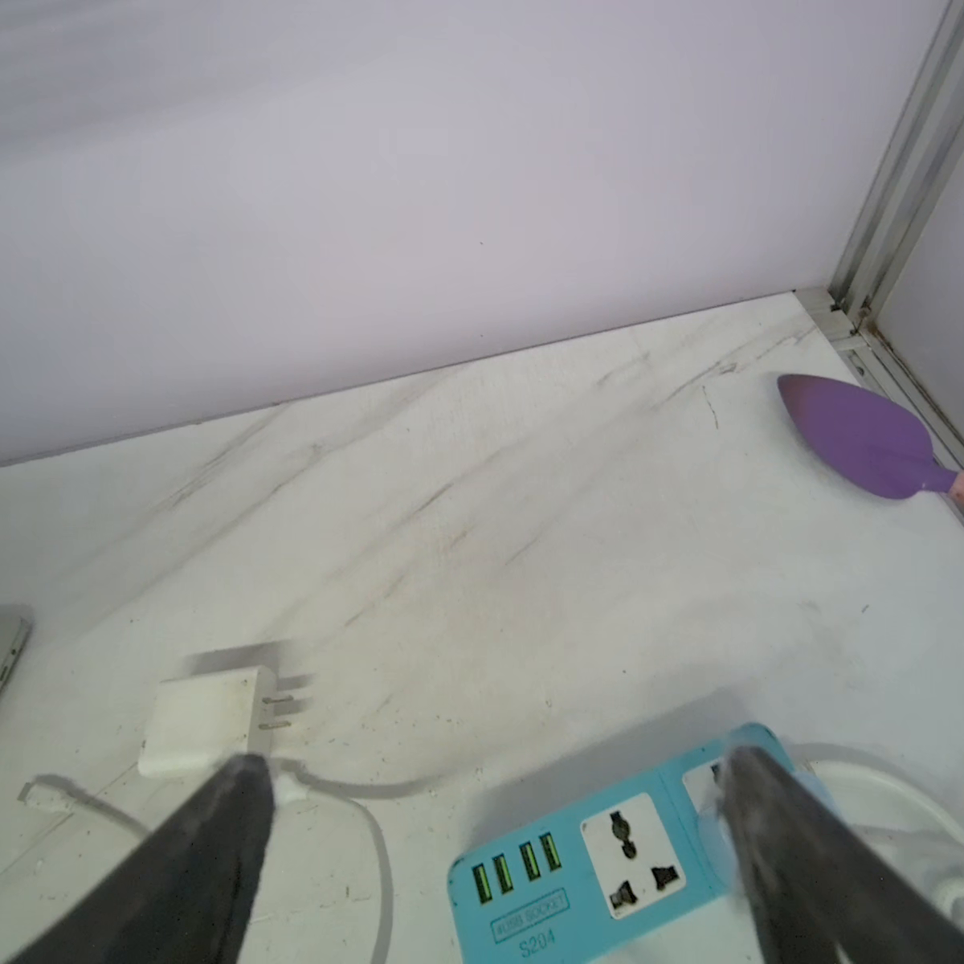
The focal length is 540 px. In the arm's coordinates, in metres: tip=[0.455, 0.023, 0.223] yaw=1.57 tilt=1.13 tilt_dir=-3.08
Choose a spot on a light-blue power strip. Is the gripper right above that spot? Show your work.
Light-blue power strip: pixel (534, 905)
Where the gripper would land: (547, 866)
Error right in the picture ≈ -0.007 m
Error up in the picture ≈ -0.013 m
Picture right, in the arm's axes = (cos(yaw), sin(yaw)) = (cos(1.57), sin(1.57)) = (0.001, 1.000)
Picture up, in the arm's axes = (-sin(yaw), cos(yaw)) = (-1.000, 0.001)
Move = error right * picture right + error up * picture up = -0.007 * (0.001, 1.000) + (-0.013) * (-1.000, 0.001) = (0.013, -0.007) m
New position = tip + move = (0.455, 0.023) + (0.013, -0.007) = (0.468, 0.016) m
Length of the move = sqrt(0.013^2 + (-0.007)^2) = 0.015 m
Lined up (within 0.02 m)? 0.015 < 0.02, so yes
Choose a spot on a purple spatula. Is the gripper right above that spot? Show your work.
Purple spatula: pixel (866, 436)
Where the gripper would land: (547, 866)
Error right in the picture ≈ 0.217 m
Error up in the picture ≈ 0.215 m
Picture right, in the arm's axes = (cos(yaw), sin(yaw)) = (cos(1.57), sin(1.57)) = (0.001, 1.000)
Picture up, in the arm's axes = (-sin(yaw), cos(yaw)) = (-1.000, 0.001)
Move = error right * picture right + error up * picture up = 0.217 * (0.001, 1.000) + 0.215 * (-1.000, 0.001) = (-0.215, 0.217) m
New position = tip + move = (0.455, 0.023) + (-0.215, 0.217) = (0.240, 0.240) m
Length of the move = sqrt((-0.215)^2 + 0.217^2) = 0.305 m
Lined up (within 0.02 m)? 0.305 >= 0.02, so no
